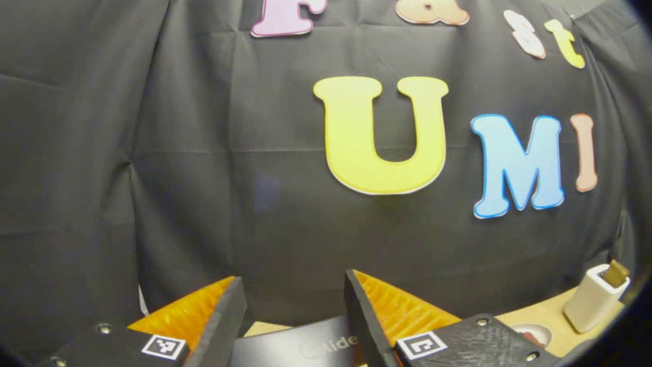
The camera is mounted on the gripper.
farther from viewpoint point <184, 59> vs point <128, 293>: point <184, 59>
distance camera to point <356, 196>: 61 cm
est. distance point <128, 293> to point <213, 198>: 44 cm
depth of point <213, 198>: 60 cm
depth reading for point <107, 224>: 50 cm
